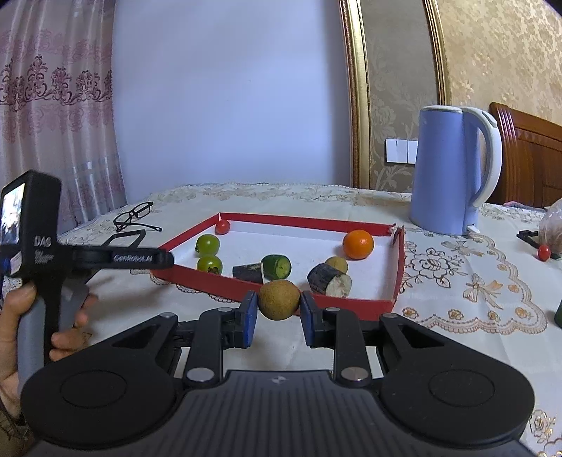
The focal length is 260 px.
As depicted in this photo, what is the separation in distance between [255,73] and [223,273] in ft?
3.16

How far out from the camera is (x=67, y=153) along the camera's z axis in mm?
933

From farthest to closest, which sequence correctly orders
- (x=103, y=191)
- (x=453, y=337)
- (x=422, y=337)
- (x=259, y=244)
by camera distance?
(x=103, y=191), (x=259, y=244), (x=453, y=337), (x=422, y=337)

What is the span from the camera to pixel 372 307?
21.5cm

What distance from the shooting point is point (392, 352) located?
0.07 meters

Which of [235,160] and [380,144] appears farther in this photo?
[235,160]

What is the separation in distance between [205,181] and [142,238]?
0.76m

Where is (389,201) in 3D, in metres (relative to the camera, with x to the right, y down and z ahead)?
(0.272, -0.081, 0.599)

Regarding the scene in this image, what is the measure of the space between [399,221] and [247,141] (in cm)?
80.6

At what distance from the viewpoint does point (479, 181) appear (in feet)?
1.17

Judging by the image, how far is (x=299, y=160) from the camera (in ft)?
3.53

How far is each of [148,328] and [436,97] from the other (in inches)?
43.12

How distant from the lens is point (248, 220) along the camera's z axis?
46.1 cm

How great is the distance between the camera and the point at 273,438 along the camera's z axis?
38 millimetres

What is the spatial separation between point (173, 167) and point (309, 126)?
683 mm

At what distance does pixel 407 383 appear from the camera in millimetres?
49

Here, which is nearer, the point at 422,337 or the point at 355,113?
the point at 422,337

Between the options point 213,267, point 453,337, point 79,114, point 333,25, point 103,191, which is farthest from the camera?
point 103,191

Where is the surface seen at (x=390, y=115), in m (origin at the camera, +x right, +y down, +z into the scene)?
(0.418, -0.444, 0.842)

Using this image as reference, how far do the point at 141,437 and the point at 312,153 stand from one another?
1100mm

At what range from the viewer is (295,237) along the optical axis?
1.401 ft

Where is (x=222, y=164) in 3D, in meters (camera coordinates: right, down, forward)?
(-0.256, -0.321, 1.148)

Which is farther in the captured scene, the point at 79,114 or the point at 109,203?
the point at 109,203
